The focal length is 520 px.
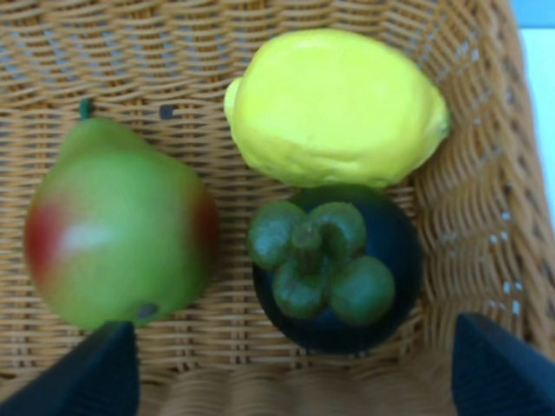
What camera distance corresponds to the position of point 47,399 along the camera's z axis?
0.313ft

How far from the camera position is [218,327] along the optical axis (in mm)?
243

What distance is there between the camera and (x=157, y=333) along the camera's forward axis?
243 millimetres

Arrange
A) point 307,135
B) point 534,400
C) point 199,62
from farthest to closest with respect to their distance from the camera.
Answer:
point 199,62 → point 307,135 → point 534,400

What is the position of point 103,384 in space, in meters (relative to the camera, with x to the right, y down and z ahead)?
(-0.036, 0.036, 0.109)

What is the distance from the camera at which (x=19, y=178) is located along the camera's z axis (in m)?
0.270

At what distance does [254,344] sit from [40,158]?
0.481ft

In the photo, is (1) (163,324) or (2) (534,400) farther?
(1) (163,324)

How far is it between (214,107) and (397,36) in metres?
0.098

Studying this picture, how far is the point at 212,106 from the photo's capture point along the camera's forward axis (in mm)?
276

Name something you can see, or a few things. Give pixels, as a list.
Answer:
- dark mangosteen [334, 265]
- yellow lemon [339, 105]
- green-red pear [117, 230]

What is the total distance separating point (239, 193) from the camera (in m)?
0.263

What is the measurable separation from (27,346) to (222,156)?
12.9 cm

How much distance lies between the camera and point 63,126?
27.6 cm

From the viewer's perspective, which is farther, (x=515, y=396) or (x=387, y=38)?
(x=387, y=38)

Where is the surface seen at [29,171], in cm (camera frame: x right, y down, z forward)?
(-12.8, -2.0, 27.1)

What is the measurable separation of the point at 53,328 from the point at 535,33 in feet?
0.962

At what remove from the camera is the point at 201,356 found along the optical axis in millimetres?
239
